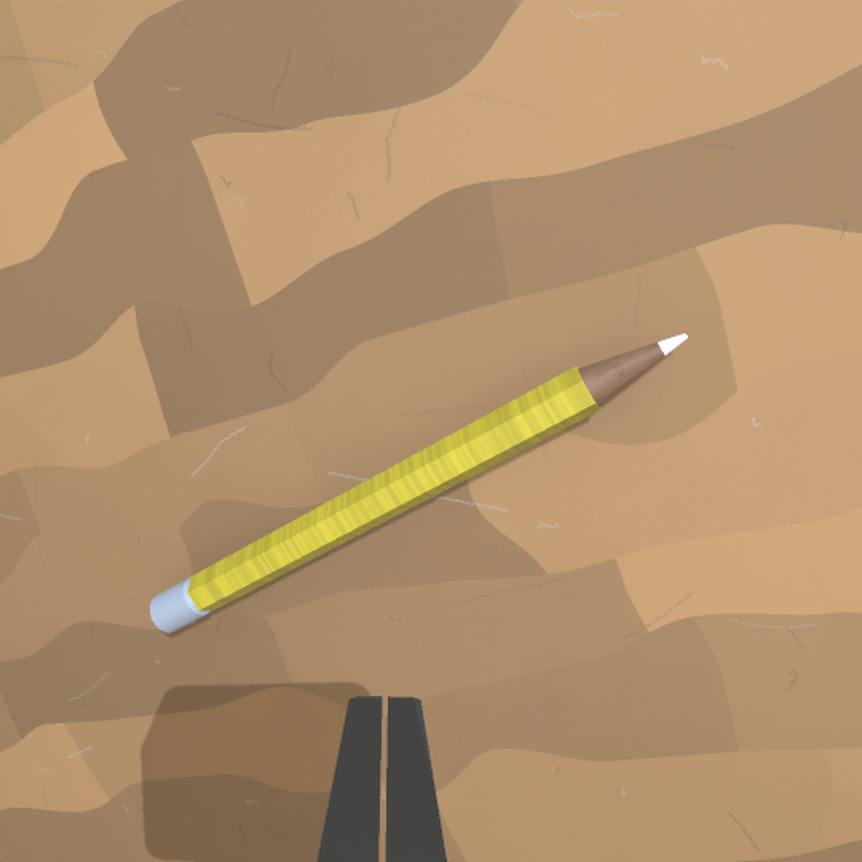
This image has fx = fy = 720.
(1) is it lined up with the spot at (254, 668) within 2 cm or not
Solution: Nope.
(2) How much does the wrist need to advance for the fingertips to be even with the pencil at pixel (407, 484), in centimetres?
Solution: It's 3.3 cm.
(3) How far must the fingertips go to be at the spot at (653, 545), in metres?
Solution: Close to 0.055 m.
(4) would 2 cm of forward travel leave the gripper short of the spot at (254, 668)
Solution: Yep.
